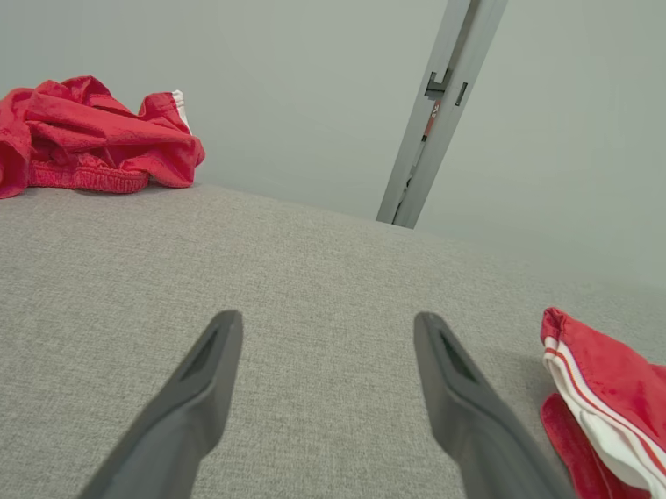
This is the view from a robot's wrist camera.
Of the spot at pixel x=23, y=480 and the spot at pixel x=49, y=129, the spot at pixel x=49, y=129 is higher.
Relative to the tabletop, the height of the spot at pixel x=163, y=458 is 4.6 inches.
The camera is 7.2 inches above the tabletop.
